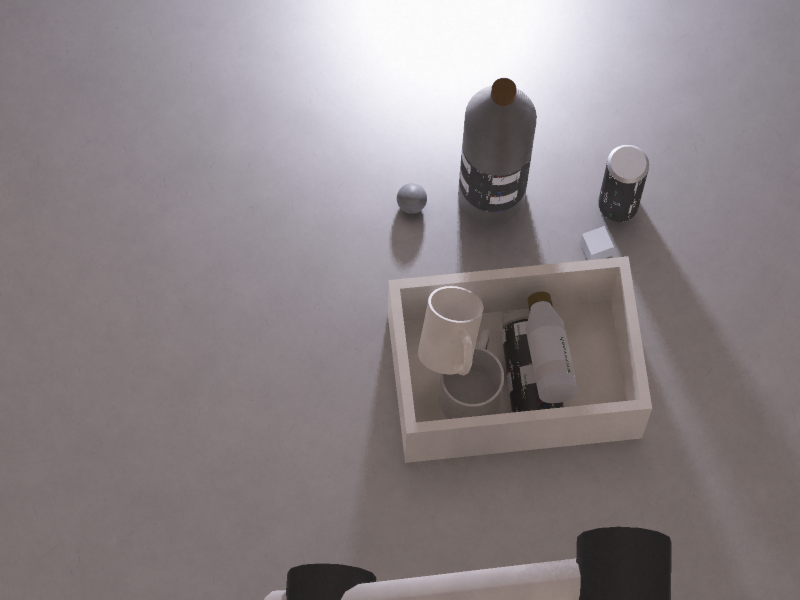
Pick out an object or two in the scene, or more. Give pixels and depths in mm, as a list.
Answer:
- bottle (549, 351): 2971 mm
- block (597, 244): 3120 mm

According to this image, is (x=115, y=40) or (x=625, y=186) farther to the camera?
(x=115, y=40)

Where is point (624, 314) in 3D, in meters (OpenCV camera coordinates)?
(0.278, 0.018, 3.015)

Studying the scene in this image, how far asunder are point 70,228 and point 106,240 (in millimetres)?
50

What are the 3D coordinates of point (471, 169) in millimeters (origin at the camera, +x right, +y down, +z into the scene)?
(89, -163, 3034)

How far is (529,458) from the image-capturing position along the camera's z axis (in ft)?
10.004

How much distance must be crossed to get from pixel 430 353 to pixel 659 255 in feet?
1.241

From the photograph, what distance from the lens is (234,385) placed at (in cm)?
307.9

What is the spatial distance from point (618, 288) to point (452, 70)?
40.6cm

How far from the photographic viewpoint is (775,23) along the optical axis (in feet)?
10.735

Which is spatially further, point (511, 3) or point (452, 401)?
point (511, 3)

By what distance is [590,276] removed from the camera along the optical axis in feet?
9.955

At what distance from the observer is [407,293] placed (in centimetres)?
301.8

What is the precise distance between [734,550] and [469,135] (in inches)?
24.01

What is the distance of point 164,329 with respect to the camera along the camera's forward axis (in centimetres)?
310.5

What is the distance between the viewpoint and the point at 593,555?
255.7 cm

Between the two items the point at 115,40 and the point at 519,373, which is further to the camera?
the point at 115,40

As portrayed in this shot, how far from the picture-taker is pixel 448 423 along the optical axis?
9.640 feet
